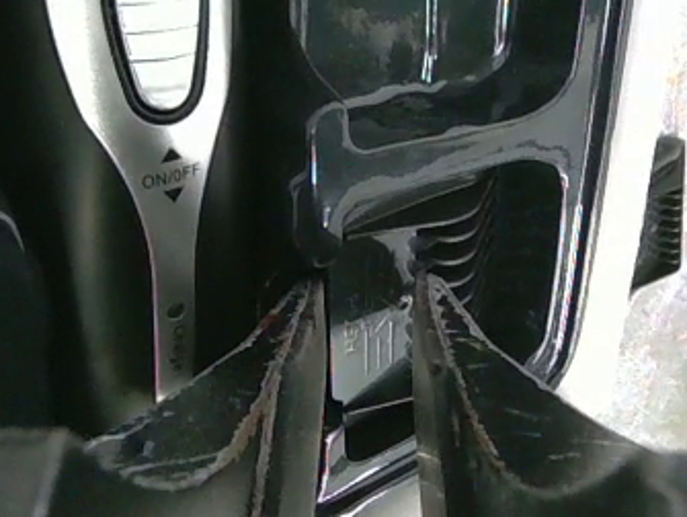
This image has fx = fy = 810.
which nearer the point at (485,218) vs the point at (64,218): The point at (64,218).
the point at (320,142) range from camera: 11.9 centimetres.
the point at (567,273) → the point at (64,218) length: 10.6 centimetres.
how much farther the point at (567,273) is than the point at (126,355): 5.4 centimetres.
